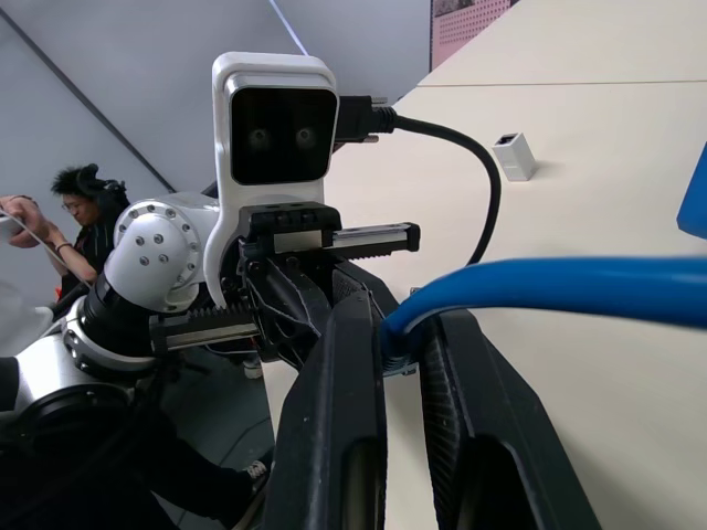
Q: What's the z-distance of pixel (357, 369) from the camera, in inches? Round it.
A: 3 in
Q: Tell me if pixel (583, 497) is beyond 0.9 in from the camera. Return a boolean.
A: True
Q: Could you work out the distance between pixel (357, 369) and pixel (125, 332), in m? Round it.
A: 0.23 m
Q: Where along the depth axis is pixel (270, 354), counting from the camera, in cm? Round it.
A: 17 cm
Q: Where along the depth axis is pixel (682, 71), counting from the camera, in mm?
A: 314 mm
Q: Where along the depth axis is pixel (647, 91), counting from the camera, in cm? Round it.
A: 32 cm
